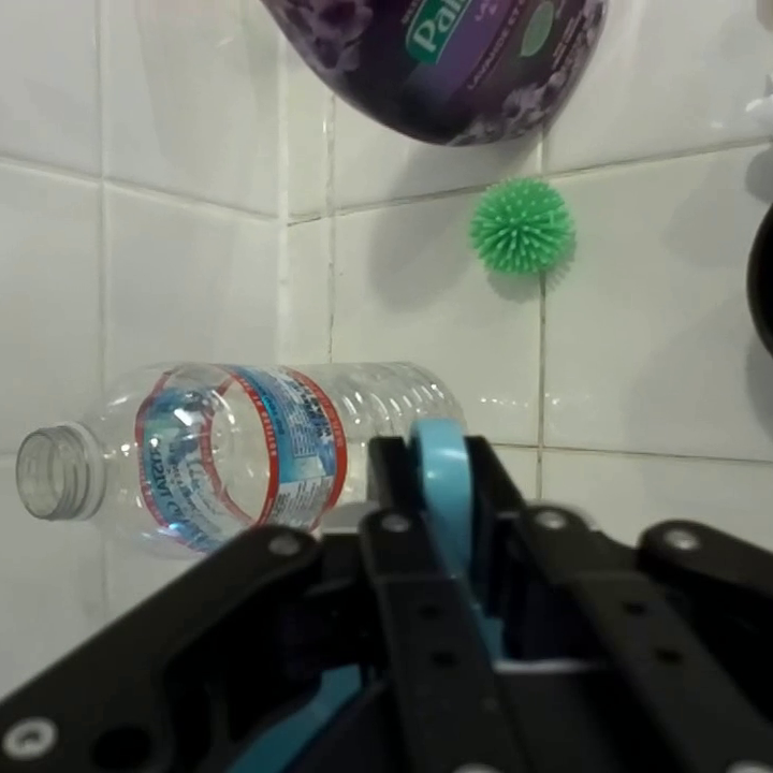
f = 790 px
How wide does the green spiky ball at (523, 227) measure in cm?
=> The true width of the green spiky ball at (523, 227) is 4.0 centimetres.
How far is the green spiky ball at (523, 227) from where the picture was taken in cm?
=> Looking through the camera, the green spiky ball at (523, 227) is about 30.3 centimetres away.
